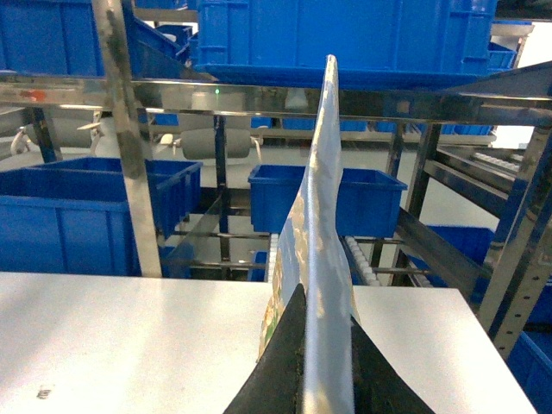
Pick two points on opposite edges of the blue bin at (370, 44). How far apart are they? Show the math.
Real size ≈ 38.8 cm
Opposite edges: (198, 44), (487, 44)
Size in the image = 487 - 198 = 289 px
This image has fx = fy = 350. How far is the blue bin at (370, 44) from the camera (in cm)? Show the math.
Distance from the camera = focal length * real size / size in the image = 350 * 38.8 / 289 = 47.0 cm
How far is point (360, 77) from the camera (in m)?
0.483
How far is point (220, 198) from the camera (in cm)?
128.8
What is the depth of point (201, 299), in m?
0.594
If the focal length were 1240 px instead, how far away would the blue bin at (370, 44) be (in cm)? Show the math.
Distance from the camera = focal length * real size / size in the image = 1240 * 38.8 / 289 = 166.5 cm
